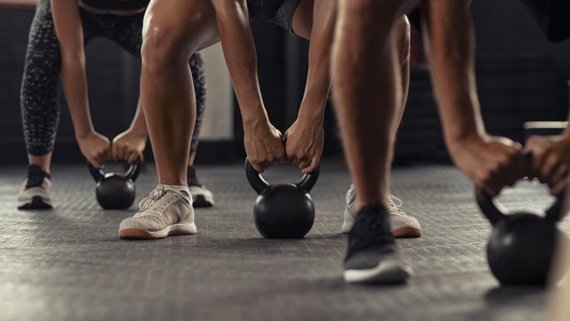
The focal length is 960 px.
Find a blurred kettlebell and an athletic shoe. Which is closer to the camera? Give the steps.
Blurred kettlebell: at (521, 242), depth: about 219.2 cm
Athletic shoe: at (394, 217), depth: about 295.9 cm
Comparison: 219.2 < 295.9
Closer to the camera: blurred kettlebell
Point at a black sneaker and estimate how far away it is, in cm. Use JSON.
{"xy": [373, 251], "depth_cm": 226.4}
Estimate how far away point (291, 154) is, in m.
2.88
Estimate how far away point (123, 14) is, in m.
4.01
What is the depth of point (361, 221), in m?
2.31
